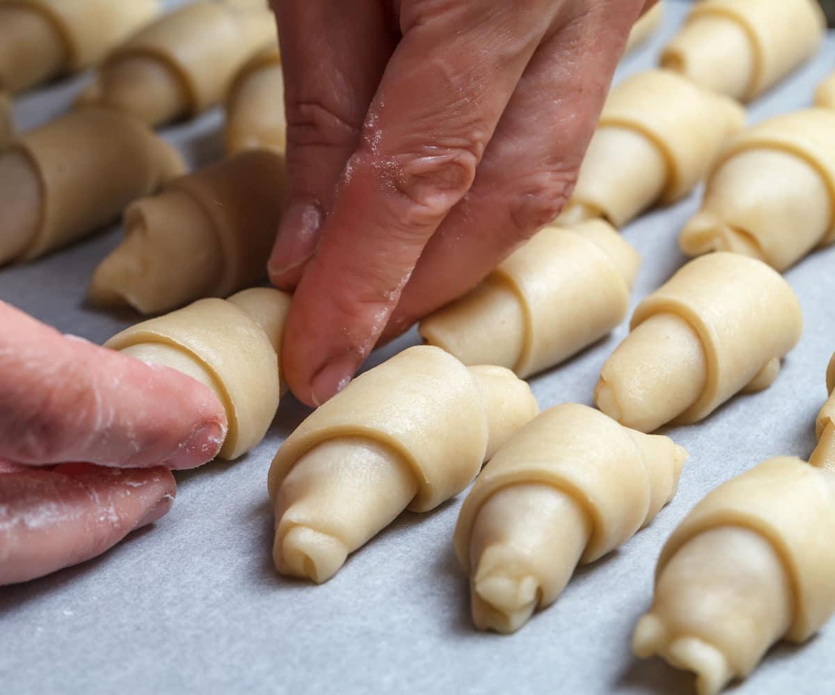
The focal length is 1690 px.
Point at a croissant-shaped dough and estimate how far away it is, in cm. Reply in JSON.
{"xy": [387, 453], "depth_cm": 34.7}
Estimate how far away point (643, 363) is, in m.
0.376
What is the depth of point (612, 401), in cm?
37.5
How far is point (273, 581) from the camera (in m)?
0.342
